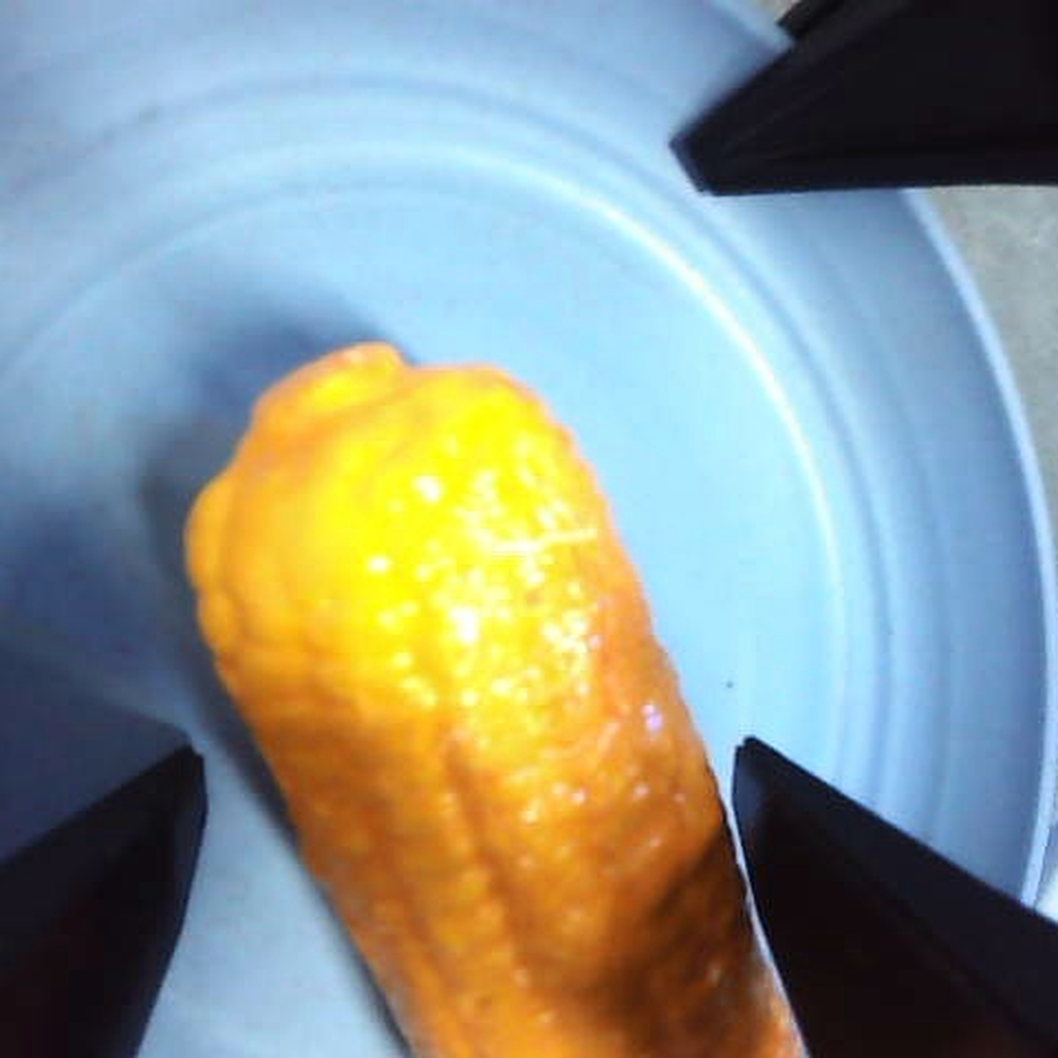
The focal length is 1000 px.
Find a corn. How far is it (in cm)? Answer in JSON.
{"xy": [468, 726], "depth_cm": 9.7}
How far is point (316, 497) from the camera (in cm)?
9.7
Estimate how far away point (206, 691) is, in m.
0.136
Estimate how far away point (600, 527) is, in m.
0.109
